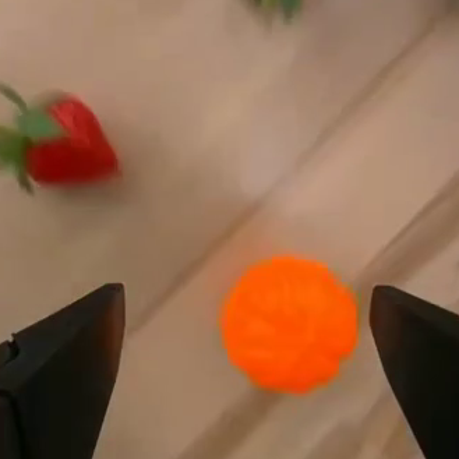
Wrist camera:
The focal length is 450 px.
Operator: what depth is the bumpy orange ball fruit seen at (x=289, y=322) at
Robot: about 159 millimeters
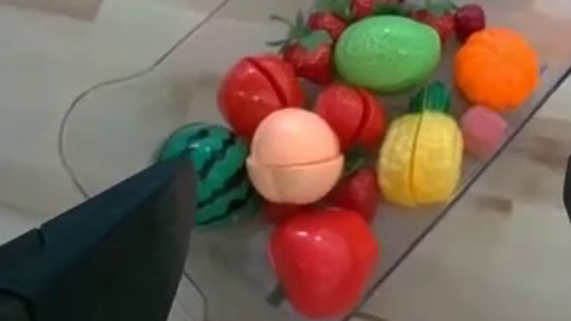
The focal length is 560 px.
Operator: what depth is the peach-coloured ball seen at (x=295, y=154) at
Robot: about 292 millimeters
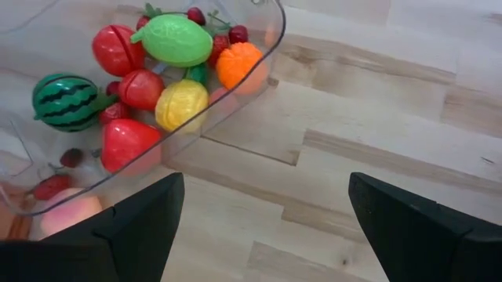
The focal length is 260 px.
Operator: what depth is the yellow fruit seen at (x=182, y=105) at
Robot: about 247 millimeters
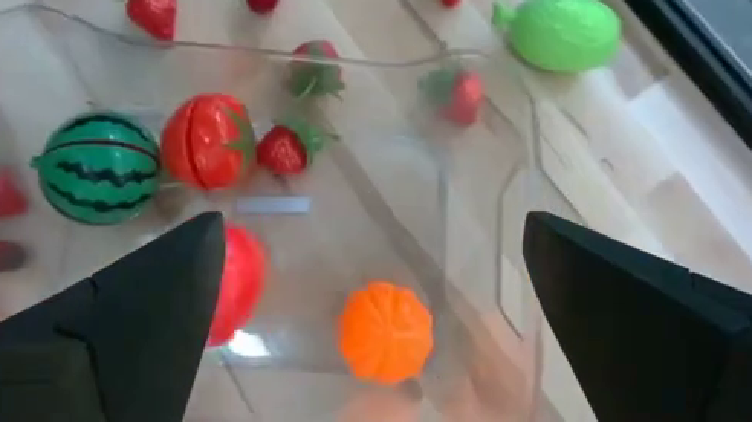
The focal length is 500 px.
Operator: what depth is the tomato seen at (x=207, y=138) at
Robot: about 263 millimeters
